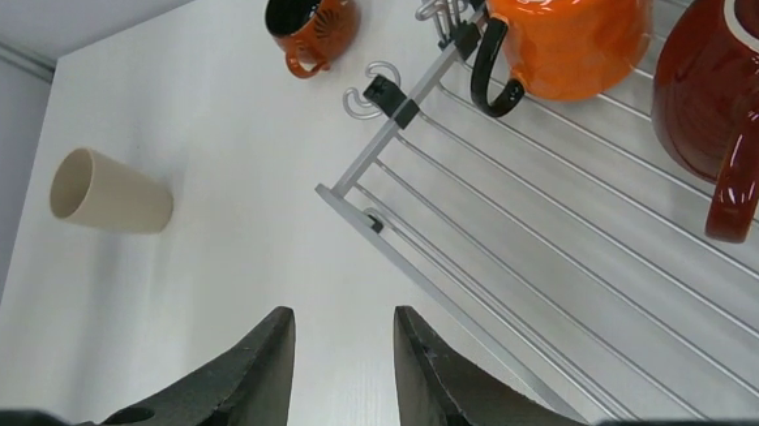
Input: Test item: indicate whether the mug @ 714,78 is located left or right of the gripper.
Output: My answer: right.
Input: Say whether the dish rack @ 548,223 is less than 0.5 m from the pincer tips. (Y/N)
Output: Y
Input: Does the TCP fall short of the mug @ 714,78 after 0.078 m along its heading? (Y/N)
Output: Y
